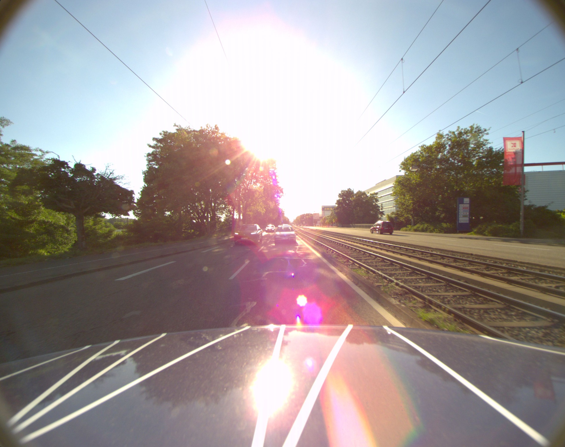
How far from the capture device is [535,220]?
22802 millimetres

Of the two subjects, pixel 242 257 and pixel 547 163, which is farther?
pixel 547 163

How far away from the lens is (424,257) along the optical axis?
10.2 metres

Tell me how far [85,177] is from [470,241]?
28.6 m

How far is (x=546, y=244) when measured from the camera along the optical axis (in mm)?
14743

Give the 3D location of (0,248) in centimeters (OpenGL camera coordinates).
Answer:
(-2294, -185, -1607)

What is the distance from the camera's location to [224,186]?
20652 mm

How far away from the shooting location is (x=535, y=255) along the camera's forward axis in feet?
33.7

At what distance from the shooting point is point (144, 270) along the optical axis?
306 inches

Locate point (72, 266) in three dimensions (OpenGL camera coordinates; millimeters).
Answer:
(-8371, -1618, -7876)

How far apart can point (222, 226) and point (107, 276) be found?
39167mm

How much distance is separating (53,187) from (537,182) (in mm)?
132329

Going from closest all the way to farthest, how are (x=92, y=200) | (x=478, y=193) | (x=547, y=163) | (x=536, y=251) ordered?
(x=92, y=200) → (x=536, y=251) → (x=478, y=193) → (x=547, y=163)

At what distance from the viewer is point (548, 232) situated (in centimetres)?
2232

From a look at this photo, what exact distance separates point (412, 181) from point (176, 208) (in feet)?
106

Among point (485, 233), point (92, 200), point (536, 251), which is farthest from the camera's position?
point (485, 233)

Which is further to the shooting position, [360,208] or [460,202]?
[360,208]

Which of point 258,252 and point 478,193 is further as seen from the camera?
point 478,193

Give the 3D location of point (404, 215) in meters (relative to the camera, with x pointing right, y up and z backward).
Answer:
(23.67, 2.10, -39.01)

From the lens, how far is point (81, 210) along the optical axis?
10074 mm

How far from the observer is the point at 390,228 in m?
26.0

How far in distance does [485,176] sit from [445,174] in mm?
5503

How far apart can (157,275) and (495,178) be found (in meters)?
36.6
